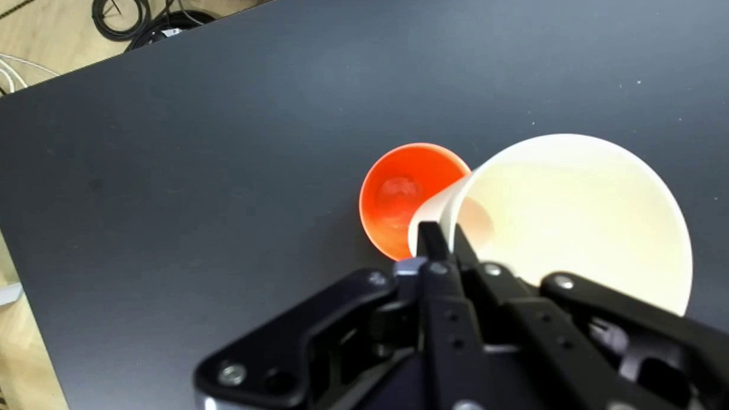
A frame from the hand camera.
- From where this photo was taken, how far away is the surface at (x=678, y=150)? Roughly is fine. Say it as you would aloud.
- nineteen inches
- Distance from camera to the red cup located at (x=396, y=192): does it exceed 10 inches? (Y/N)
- Y
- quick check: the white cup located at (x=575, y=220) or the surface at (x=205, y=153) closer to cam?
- the white cup located at (x=575, y=220)
